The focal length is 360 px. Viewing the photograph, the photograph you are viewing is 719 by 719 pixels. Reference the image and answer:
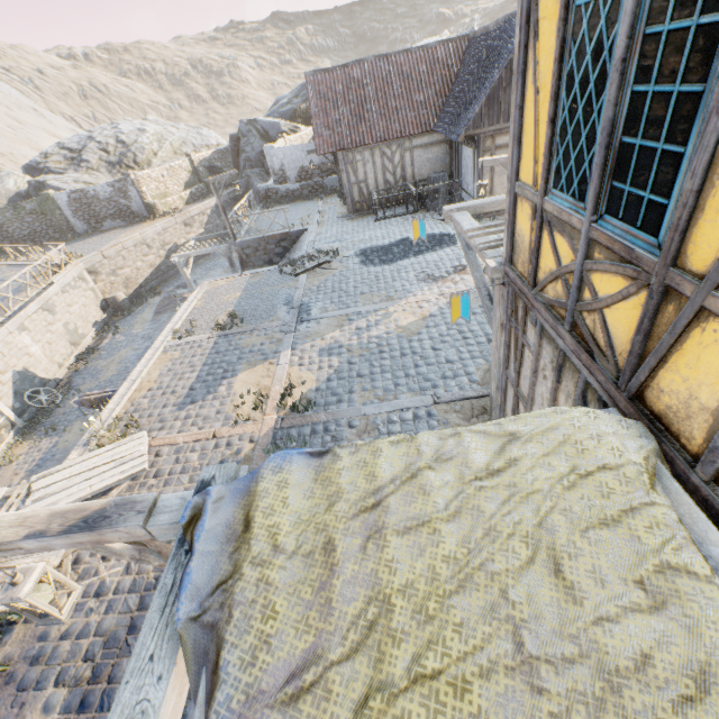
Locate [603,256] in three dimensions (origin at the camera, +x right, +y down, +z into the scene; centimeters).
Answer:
(173, -73, 254)

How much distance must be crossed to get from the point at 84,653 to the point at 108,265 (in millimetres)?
23422

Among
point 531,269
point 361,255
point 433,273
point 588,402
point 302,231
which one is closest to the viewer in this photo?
point 588,402

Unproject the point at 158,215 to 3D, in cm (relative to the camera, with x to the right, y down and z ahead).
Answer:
(-1521, -1095, 2727)

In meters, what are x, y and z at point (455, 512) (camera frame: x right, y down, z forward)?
(0.54, 0.87, 2.04)

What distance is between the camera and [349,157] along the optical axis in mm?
16766

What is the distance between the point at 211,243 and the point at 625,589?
2173cm

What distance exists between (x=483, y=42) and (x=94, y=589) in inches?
800

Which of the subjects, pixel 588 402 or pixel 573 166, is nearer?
pixel 573 166

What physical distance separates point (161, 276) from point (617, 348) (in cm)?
2854

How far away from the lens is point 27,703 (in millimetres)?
4344

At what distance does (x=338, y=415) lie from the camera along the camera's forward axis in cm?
723

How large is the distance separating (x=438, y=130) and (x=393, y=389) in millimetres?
12992

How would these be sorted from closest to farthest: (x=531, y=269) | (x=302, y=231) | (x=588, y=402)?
(x=588, y=402), (x=531, y=269), (x=302, y=231)

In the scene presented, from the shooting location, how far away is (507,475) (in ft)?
7.07

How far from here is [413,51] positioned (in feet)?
54.7

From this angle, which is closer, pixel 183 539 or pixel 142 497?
pixel 183 539

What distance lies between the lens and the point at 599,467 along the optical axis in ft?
6.82

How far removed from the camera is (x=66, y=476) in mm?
6949

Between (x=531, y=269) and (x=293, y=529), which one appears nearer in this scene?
(x=293, y=529)

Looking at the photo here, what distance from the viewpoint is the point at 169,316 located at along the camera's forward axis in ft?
68.0

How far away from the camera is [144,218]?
89.1 feet

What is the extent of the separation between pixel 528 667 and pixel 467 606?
300 millimetres
